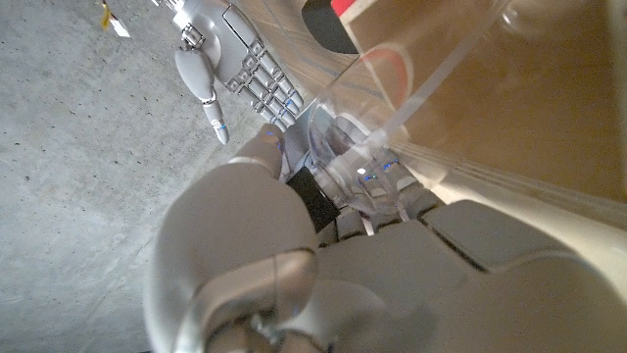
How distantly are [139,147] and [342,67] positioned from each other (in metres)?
0.69

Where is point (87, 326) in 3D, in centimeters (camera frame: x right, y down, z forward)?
(-99.0, 55.6, 94.8)

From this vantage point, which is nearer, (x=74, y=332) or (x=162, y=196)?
(x=162, y=196)

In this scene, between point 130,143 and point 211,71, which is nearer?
point 211,71

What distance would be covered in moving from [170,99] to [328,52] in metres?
0.54

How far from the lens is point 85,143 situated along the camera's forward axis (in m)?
0.63

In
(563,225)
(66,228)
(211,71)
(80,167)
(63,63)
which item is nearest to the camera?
(563,225)

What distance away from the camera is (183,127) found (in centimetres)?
73.8

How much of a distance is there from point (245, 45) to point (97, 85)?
21.59 inches

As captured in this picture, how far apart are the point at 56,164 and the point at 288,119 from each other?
0.72 metres

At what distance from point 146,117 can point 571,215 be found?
0.88 meters

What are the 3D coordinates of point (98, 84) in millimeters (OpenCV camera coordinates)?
(-575, -251, 577)

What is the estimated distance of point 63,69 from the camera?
53.1 centimetres

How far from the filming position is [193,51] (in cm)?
28.5

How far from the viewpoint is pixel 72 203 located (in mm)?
684

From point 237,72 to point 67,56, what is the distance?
534 millimetres

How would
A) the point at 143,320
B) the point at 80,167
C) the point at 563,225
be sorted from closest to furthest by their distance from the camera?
the point at 563,225 < the point at 80,167 < the point at 143,320

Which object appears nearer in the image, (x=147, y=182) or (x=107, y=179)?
(x=107, y=179)

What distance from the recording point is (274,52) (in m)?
0.75

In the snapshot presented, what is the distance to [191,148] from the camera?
0.79 m

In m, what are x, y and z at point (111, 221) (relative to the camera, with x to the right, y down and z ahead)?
(-0.724, 0.110, 0.773)

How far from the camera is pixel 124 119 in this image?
644mm

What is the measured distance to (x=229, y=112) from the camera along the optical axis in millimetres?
792
